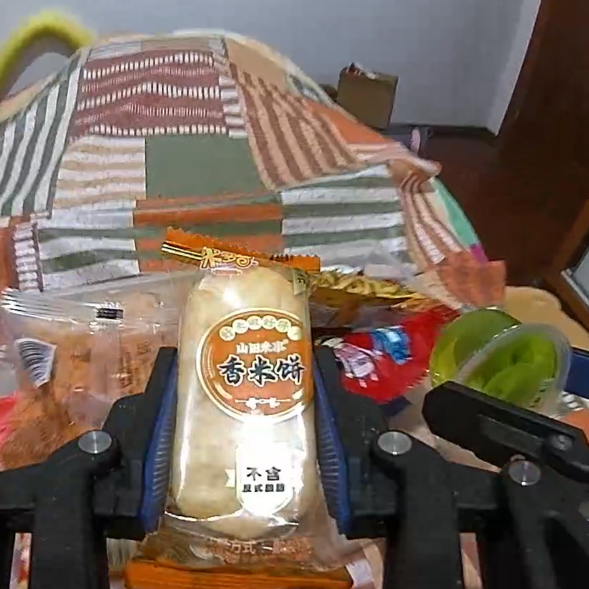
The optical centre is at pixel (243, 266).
Q: Measured from the camera, what are the coordinates of the orange oval label along x right, y down, z forward? Please use cm.
A: [0.1, 2.7, 10.4]
